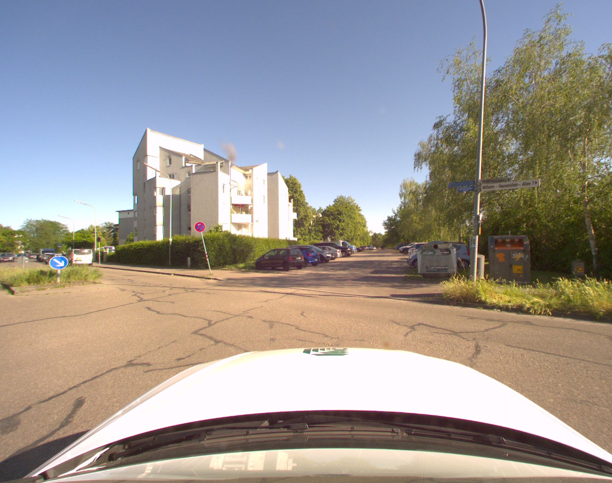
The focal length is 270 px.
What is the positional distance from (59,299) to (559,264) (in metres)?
19.4

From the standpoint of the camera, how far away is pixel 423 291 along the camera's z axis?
888cm

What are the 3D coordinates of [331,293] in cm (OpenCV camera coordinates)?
(93, 183, 960)

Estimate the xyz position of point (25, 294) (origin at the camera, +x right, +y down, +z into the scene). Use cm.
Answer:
(-1006, 190, 1043)

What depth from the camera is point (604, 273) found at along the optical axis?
912cm

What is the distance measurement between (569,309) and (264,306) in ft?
23.9

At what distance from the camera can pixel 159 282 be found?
13758 mm

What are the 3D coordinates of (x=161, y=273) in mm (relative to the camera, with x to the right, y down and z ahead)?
(-10148, 2225, 19912)

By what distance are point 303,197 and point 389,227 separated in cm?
2629

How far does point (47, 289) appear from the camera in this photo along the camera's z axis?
38.5 ft

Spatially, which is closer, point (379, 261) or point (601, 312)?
point (601, 312)

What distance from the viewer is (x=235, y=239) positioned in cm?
2423

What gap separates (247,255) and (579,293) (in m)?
23.2

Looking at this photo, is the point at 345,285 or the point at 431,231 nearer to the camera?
the point at 345,285

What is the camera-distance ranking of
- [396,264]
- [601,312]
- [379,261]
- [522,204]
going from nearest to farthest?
[601,312] < [522,204] < [396,264] < [379,261]

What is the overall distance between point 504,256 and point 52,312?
544 inches

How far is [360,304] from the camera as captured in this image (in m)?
7.48

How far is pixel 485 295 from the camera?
23.0ft

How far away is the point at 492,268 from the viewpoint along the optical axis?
9.62 m

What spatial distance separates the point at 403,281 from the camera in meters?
11.1

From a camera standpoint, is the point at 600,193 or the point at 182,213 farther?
the point at 182,213

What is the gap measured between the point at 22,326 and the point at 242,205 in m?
37.0

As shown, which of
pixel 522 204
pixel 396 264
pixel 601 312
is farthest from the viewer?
pixel 396 264
